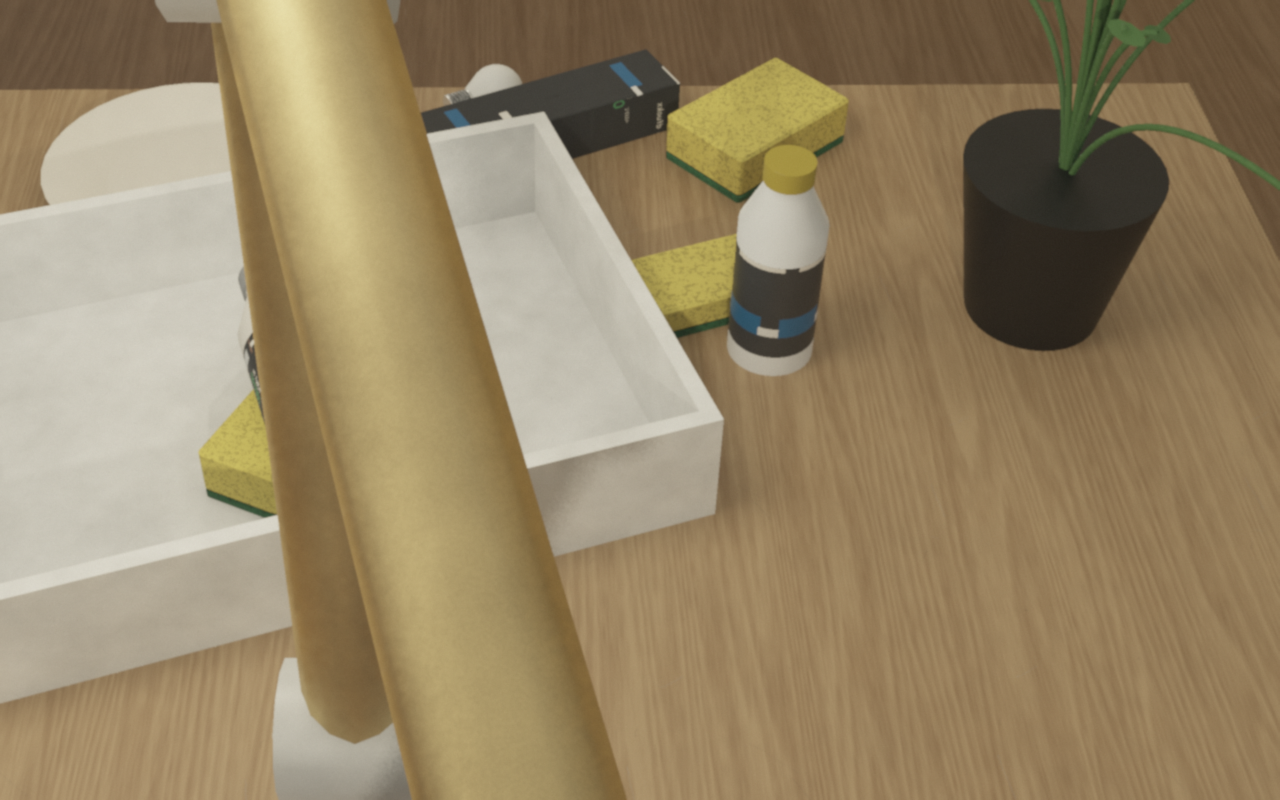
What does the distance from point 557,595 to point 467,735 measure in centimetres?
4.1

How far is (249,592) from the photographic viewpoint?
0.877 metres

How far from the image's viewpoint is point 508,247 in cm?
113.3

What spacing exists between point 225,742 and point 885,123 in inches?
26.26

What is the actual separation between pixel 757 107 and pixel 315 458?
0.672m

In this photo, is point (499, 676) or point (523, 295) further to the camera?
point (523, 295)

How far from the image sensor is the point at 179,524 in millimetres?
950

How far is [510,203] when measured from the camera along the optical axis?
114.8 cm

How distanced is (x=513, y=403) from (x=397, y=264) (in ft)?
2.003

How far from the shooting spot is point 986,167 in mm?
1032

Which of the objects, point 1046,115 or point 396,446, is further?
point 1046,115

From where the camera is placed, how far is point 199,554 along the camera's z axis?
84.6cm

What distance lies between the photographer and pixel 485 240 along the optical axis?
3.731 feet

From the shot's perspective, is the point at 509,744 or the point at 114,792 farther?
the point at 114,792

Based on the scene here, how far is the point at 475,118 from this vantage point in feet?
3.853

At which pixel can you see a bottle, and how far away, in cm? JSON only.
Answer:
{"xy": [778, 267], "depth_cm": 99.7}

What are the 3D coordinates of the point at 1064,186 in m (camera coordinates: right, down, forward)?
(0.251, -0.126, 1.021)

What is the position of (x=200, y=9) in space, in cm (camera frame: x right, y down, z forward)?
(-12.4, -11.0, 48.8)
